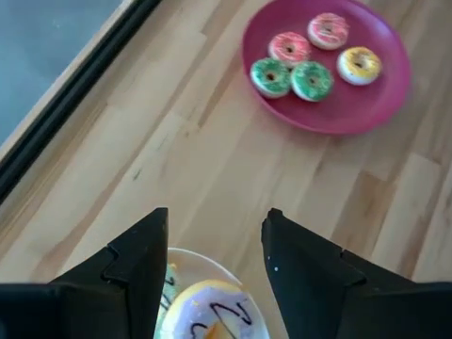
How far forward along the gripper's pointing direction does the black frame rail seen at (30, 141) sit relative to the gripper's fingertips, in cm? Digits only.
23.4
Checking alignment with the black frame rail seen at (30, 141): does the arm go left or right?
left
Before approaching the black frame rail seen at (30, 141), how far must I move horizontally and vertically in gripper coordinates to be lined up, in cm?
19.3 left and 2.8 down
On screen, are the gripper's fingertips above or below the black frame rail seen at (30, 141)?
below
